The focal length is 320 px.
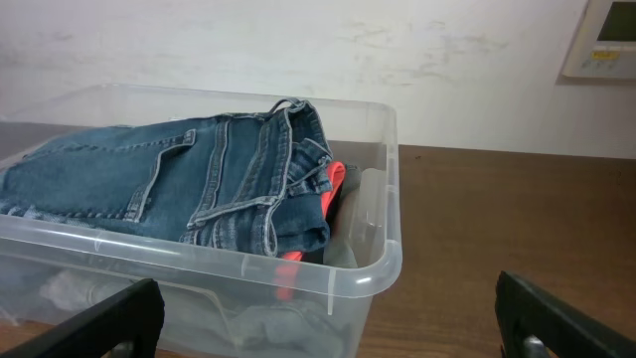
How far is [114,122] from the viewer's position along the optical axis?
45.0cm

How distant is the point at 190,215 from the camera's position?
234 mm

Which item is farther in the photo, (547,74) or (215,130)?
(547,74)

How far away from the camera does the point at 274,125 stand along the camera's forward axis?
1.055 ft

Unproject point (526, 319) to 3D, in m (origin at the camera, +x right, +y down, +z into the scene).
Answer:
(0.052, 0.035, 0.079)

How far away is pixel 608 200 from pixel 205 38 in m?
0.681

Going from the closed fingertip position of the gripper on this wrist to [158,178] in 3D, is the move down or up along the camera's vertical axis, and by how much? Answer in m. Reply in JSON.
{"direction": "up", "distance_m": 0.034}

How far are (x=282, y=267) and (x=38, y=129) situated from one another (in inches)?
14.46

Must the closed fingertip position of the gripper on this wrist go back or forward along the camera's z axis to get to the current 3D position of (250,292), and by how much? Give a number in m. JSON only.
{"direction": "forward", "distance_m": 0.092}

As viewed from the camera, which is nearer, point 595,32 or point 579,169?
point 595,32

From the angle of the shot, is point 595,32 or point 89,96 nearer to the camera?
point 89,96

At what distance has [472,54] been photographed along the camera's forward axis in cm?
52.6

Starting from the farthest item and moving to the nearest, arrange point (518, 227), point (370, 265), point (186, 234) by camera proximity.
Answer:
point (518, 227)
point (186, 234)
point (370, 265)

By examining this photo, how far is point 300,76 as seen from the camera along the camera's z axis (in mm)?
577

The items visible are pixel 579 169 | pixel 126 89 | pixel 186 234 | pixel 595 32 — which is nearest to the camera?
pixel 186 234

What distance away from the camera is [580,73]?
514mm

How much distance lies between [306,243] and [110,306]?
16.9cm

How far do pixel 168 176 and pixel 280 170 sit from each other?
10.3 cm

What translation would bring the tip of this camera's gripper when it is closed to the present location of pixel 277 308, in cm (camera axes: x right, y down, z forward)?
(-2.2, 4.3, 9.7)

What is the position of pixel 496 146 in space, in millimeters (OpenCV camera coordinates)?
(336, -58, 595)

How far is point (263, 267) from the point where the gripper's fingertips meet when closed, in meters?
0.066

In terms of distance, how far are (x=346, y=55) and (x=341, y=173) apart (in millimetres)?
288

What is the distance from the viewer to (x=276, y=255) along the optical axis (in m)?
0.213

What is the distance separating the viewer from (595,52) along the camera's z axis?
1.630 feet

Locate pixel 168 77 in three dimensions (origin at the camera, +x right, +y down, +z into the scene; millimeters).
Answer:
(-277, -190, 607)

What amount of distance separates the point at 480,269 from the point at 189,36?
574 mm

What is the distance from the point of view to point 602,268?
0.341 metres
